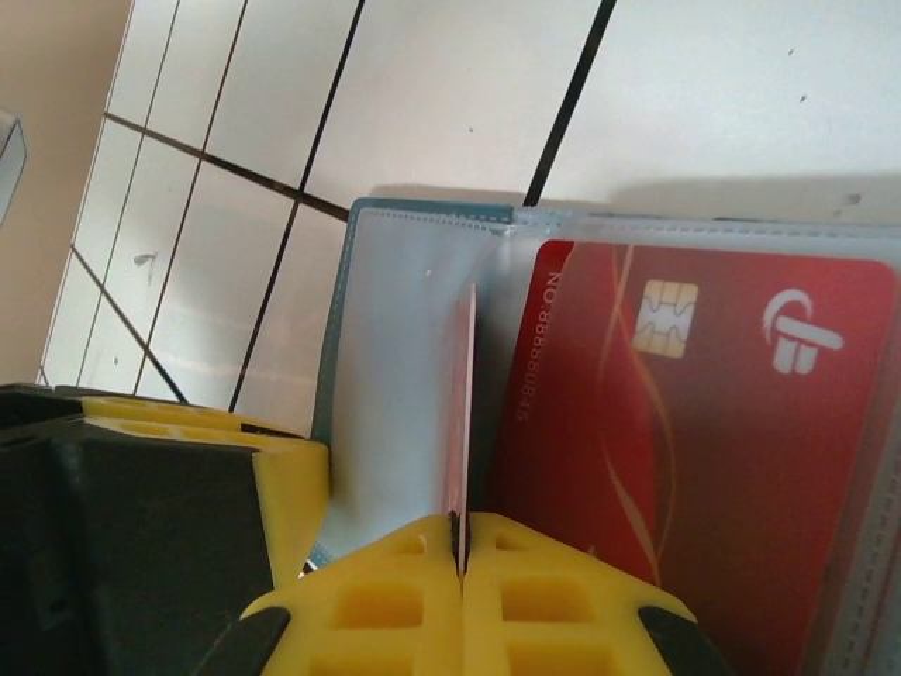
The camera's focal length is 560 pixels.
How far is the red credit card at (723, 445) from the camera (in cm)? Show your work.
Physical size ≈ 5.5 cm
Edge pixels: (507, 391), (850, 478)
Size in pixels = sqrt((850 - 507)^2 + (478 - 391)^2) = 354 px
Depth = focal length * physical size / size in pixels = 560 * 5.5 / 354 = 8.7 cm
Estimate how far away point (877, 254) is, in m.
0.07
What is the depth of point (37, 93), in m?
0.43
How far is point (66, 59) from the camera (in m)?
0.43
